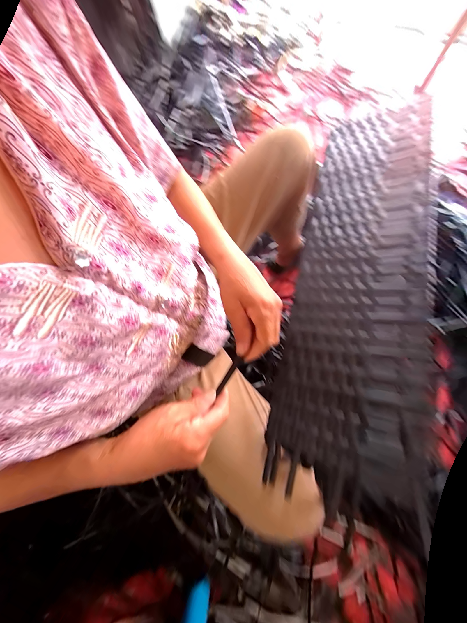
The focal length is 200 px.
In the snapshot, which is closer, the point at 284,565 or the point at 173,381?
the point at 173,381

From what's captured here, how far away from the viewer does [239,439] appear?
1.065ft

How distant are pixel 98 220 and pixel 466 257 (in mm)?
1267

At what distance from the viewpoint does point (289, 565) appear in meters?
0.579

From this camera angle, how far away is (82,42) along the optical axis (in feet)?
0.493

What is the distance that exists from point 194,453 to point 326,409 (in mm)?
184

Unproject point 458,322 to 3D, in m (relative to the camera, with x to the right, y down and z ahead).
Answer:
(0.798, 0.040, 0.724)

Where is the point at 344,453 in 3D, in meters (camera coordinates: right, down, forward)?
(0.139, 0.178, 0.255)

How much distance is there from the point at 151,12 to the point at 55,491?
1.731 metres

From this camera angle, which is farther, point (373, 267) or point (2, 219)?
point (373, 267)

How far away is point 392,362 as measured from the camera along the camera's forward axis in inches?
10.46

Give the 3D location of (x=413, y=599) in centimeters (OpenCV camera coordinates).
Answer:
(50.7, 81.0, 57.3)

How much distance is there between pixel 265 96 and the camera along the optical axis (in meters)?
1.202

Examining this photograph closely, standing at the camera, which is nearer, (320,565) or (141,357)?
(141,357)

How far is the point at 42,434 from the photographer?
6.97 inches

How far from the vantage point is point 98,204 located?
6.23 inches

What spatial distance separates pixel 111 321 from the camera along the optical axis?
0.167 m

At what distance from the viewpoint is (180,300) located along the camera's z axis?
220mm

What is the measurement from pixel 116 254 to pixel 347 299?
31.9 centimetres

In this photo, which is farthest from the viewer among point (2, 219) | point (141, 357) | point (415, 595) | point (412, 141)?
point (415, 595)

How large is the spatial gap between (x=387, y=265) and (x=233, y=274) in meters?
0.249

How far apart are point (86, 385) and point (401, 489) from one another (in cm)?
34.1

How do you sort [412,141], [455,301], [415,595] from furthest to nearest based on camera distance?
1. [455,301]
2. [415,595]
3. [412,141]
